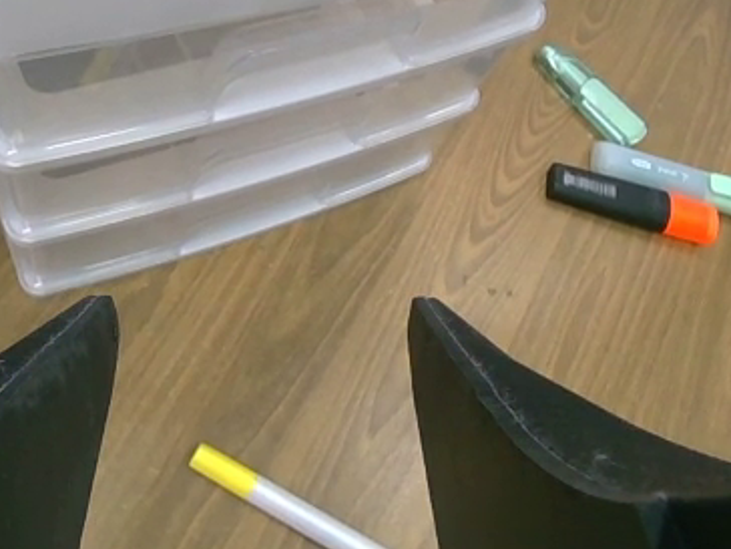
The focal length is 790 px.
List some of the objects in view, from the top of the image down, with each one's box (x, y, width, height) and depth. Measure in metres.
green highlighter: [534, 44, 113, 103]; 0.494 m
black and orange highlighter: [546, 163, 173, 82]; 0.465 m

